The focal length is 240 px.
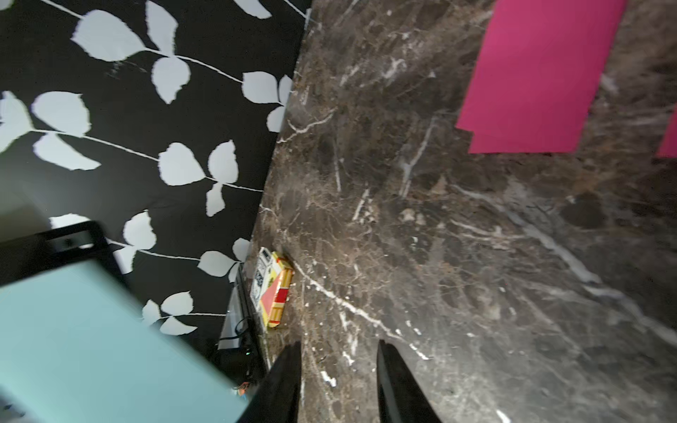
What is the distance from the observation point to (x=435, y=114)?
0.21 metres

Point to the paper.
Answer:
[92,348]

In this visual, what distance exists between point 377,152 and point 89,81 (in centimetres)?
60.3

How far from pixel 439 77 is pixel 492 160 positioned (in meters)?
0.10

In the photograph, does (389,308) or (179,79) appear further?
(179,79)

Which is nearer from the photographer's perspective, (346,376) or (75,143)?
(346,376)

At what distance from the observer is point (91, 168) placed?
1.682 feet

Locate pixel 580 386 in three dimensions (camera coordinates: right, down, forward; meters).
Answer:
(0.117, 0.075, 0.112)

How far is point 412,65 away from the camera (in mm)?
242

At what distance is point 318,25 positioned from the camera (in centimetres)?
49.7

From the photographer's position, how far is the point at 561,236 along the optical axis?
0.416 ft

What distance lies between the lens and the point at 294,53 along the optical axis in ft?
2.03

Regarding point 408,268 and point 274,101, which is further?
point 274,101

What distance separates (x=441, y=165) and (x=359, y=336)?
0.563 ft

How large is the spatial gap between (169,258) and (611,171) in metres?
0.79

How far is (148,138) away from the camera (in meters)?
0.54

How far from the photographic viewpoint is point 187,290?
686 millimetres

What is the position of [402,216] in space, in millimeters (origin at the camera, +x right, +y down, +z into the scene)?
(62, 0, 219)
